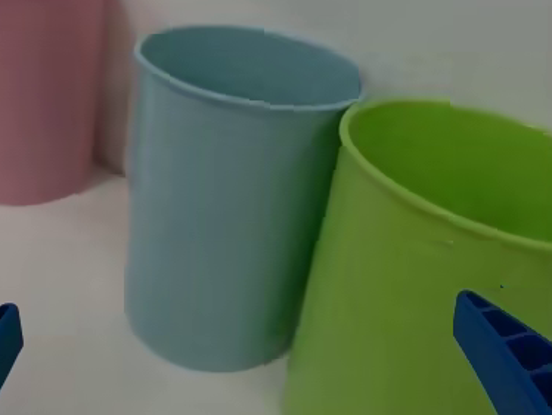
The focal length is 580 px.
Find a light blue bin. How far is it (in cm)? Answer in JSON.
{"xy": [232, 164], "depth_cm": 35.3}
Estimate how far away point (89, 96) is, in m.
0.588
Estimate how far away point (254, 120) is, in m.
0.336
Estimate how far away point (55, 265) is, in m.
0.511
